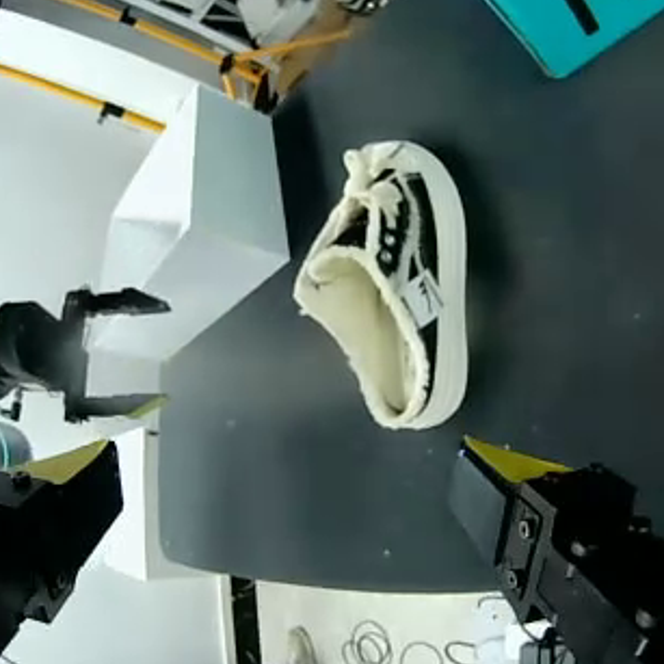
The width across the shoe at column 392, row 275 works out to 14 cm.
